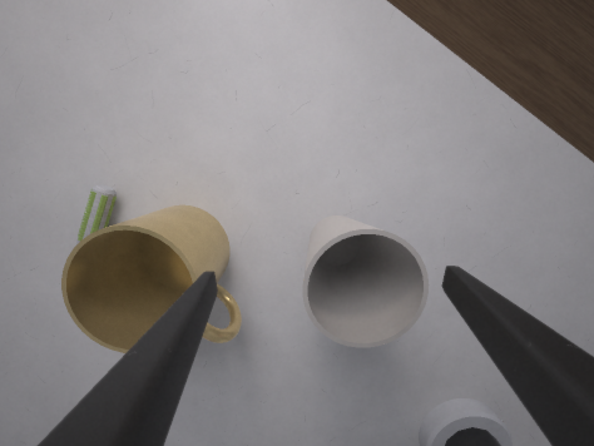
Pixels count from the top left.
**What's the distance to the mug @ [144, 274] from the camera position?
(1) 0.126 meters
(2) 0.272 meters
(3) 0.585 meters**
2

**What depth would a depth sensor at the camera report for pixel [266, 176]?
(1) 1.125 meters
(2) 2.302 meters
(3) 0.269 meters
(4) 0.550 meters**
3

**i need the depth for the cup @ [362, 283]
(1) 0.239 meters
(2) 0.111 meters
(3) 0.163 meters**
1

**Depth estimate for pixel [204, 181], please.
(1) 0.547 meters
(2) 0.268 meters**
2

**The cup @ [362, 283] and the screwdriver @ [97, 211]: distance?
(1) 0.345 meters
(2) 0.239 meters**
2

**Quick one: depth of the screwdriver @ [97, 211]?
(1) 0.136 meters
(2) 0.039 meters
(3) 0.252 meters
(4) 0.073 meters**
3

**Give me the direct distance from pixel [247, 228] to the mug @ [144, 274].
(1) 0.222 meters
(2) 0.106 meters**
2

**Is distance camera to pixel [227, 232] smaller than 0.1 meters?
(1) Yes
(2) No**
2

